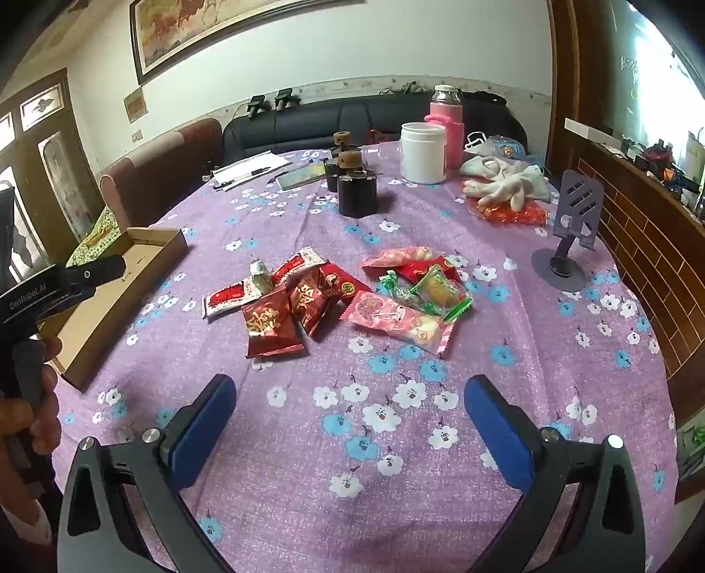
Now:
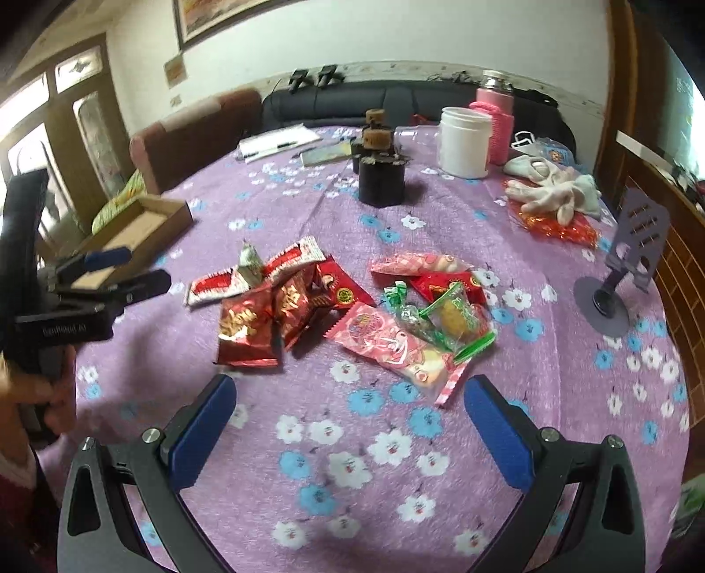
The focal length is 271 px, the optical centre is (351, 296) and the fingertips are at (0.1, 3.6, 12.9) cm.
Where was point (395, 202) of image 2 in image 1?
[371, 212]
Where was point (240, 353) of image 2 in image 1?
[270, 344]
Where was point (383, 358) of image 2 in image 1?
[390, 327]
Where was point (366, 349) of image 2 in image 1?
[375, 323]
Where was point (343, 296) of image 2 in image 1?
[347, 288]
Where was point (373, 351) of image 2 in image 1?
[381, 323]
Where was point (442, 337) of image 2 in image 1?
[431, 306]
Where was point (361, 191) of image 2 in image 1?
[341, 205]
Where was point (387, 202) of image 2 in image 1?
[364, 212]
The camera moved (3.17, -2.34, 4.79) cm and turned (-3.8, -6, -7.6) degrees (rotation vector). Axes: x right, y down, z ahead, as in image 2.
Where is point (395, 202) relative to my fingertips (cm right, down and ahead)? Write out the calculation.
Match in image 1: (371, 212)
Lens distortion: small
With the camera's turn undone = (371, 212) rotated by (3.8, 6, 7.6) degrees = (413, 196)
Shift in x = 413 - 395 = 18 px
Pixels from centre = 413 - 351 = 62 px
Depth = (focal length × move right - pixels from centre × move ahead) / shift = (271 × 3.17 - 62 × 4.79) / 18 = (859.07 - 296.98) / 18 = 562.09 / 18 = 31.2 cm
Right of the camera ≈ 5.3 cm
Down from the camera ≈ -11.4 cm
From the fingertips = (right, down, depth) - fingertips = (5.3, -11.4, 31.2) - (0.1, 3.6, 12.9) = (5.2, -15.0, 18.3) cm
Between the fingers? no
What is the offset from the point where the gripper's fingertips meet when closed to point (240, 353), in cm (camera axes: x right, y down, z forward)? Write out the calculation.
Match in image 1: (270, 344)
Lens distortion: too large to triangulate
Depth ≈ 18.5 cm
Right of the camera ≈ -8.2 cm
Down from the camera ≈ 4.2 cm
From the fingertips = (right, down, depth) - fingertips = (-8.2, 4.2, 18.5) - (0.1, 3.6, 12.9) = (-8.3, 0.6, 5.6) cm
Between the fingers? no
